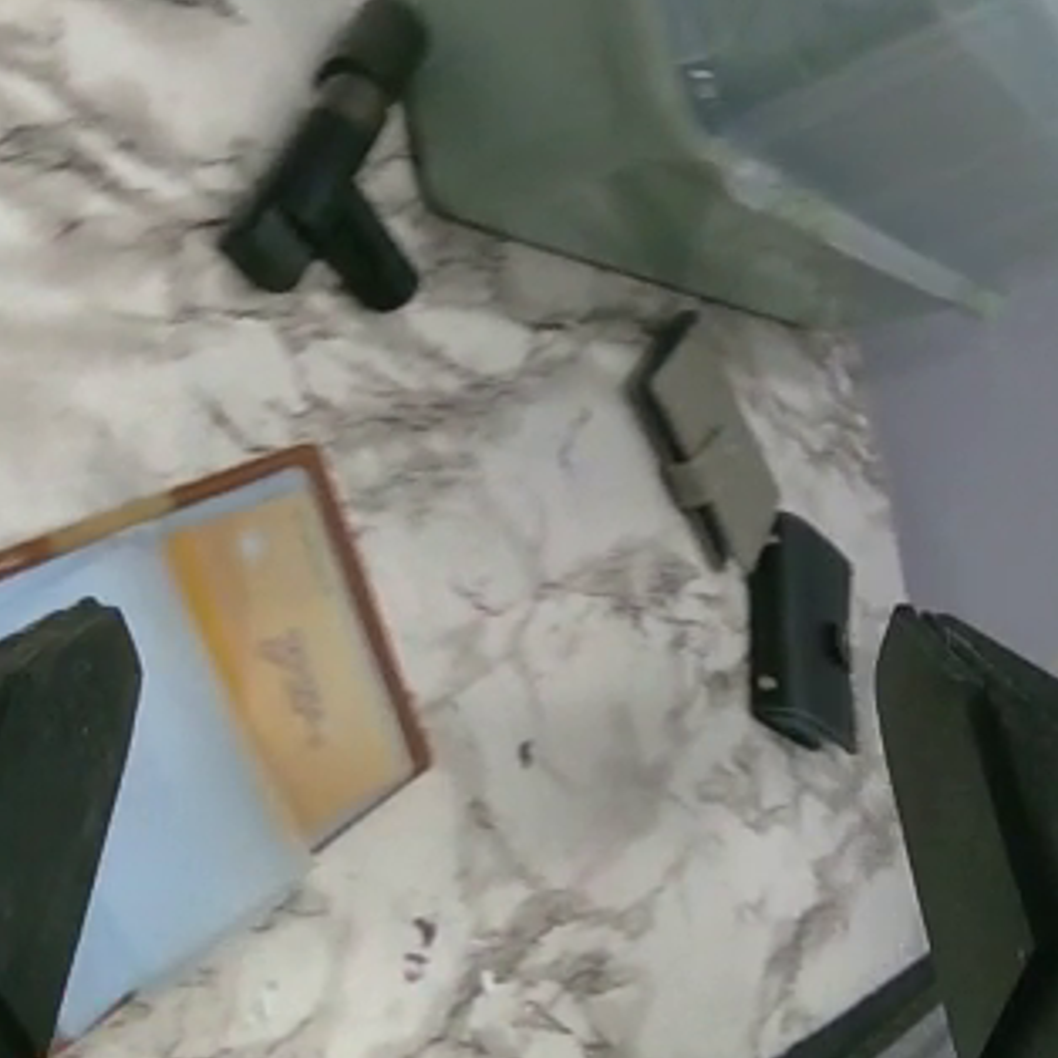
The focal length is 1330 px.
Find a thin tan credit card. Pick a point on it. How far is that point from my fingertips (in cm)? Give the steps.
Where the fingertips would meet: pixel (504, 642), depth ≈ 14.9 cm
Thin tan credit card: pixel (257, 574), depth ≈ 35.2 cm
Forward = object depth - fingertip depth = 35.2 - 14.9 = 20.3 cm
Right of the fingertips ≈ -7.5 cm
Down from the fingertips ≈ 0.8 cm
Distance = √(forward² + right² + down²) = √(20.3² + (-7.5)² + 0.8²) = 21.7 cm
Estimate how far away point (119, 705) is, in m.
0.147
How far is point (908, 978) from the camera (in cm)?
69.6
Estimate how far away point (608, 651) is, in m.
0.515
